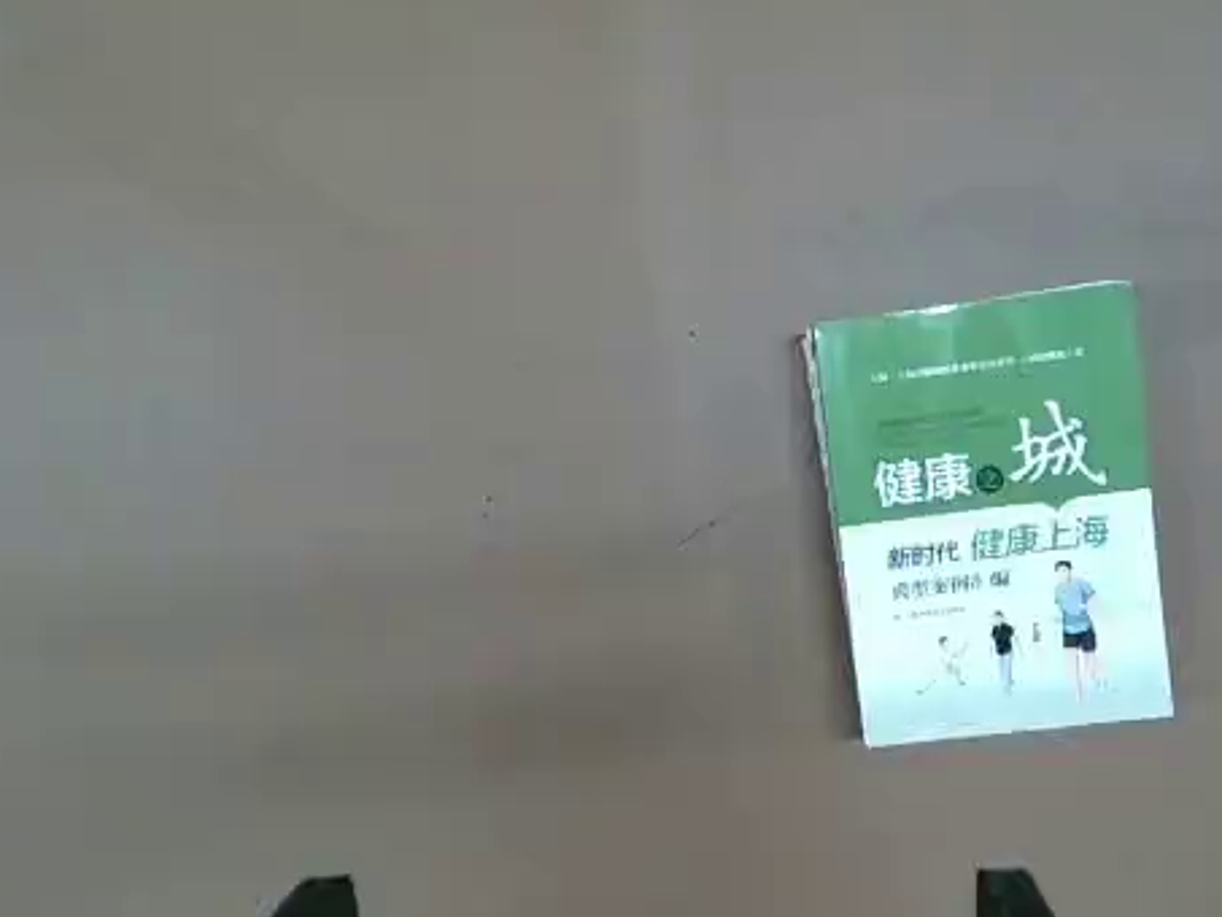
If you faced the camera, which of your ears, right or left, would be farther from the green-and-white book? right
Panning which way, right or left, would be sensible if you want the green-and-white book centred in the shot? right
